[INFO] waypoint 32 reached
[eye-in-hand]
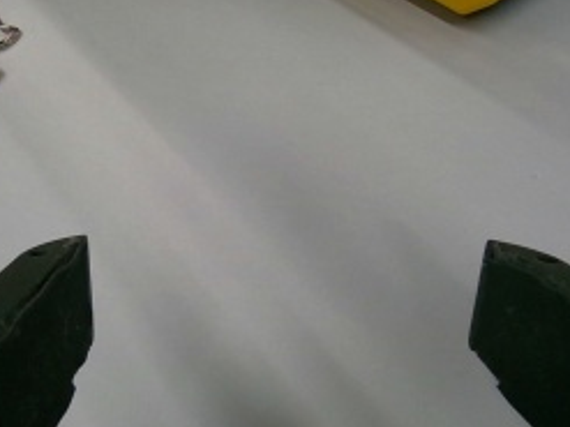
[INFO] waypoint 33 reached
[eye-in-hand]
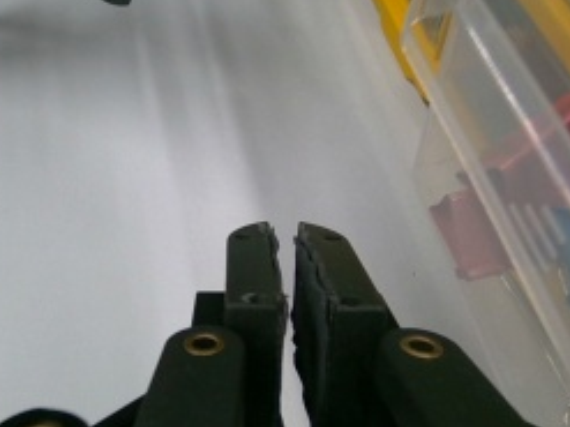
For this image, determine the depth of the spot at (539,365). It's about 26.1 cm away.
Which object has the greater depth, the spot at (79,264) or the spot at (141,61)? I'd go with the spot at (141,61).
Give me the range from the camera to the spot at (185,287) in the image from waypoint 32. I'd estimate 15.1 cm.
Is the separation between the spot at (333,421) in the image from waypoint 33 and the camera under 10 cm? Yes
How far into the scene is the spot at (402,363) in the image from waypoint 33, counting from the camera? Around 7.0 cm.
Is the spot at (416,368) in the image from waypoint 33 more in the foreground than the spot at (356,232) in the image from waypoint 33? Yes
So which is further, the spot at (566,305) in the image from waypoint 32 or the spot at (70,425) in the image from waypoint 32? That would be the spot at (70,425) in the image from waypoint 32.
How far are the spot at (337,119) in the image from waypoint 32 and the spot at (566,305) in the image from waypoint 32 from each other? Somewhere around 12.4 cm.
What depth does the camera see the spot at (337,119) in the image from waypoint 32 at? It's about 19.0 cm away.
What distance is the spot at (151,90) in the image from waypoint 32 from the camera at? About 19.8 cm.
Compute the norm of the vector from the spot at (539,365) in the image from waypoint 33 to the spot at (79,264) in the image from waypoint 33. ~25.6 cm
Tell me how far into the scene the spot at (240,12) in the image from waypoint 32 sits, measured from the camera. That's 22.6 cm.
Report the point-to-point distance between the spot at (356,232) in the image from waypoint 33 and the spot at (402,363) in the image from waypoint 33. The distance is about 22.9 cm.
